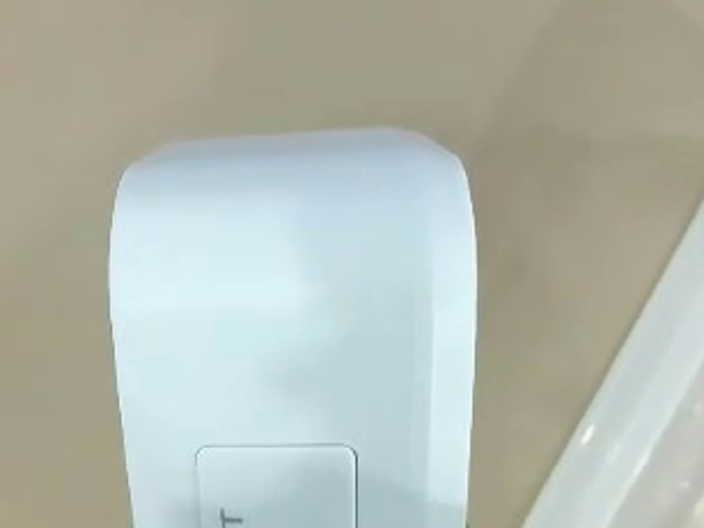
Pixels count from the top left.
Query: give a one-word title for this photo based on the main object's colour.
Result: white
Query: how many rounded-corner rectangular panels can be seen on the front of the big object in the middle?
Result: just one
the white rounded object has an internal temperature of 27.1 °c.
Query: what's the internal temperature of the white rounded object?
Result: 27.1 °c
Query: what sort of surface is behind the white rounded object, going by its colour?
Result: a plain beige-brown surface
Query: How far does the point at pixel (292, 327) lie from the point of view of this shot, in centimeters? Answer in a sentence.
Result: The photo places the point at pixel (292, 327) at a depth of 9.6 centimeters.
